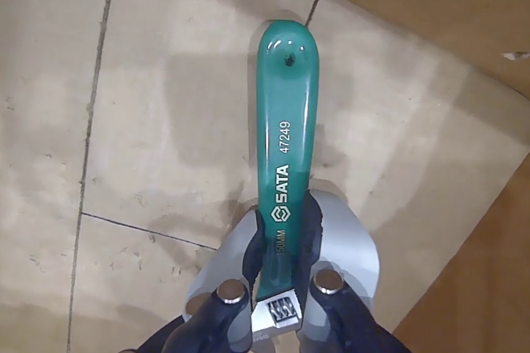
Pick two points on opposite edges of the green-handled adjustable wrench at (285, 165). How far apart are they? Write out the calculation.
Real size ~ 12.3 cm
Edge pixels: (282, 330), (288, 21)
Size in pixels = sqrt((288 - 282)**2 + (330 - 21)**2) = 309 px
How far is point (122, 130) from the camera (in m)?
0.110
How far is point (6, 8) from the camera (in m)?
0.089
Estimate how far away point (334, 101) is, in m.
0.110
